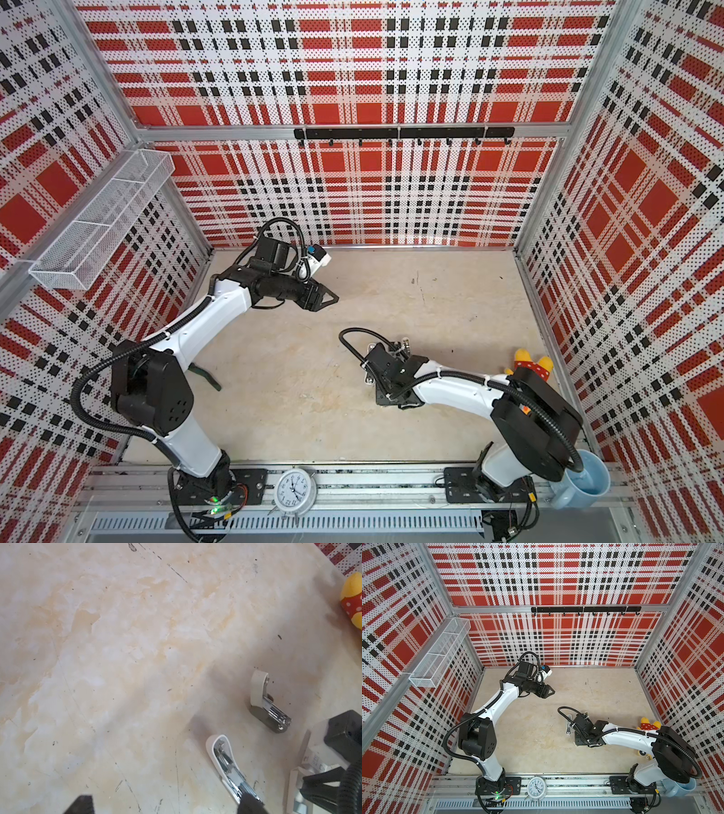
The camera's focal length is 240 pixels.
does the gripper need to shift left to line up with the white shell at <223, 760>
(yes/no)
no
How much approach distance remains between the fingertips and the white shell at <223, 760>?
15.9 cm
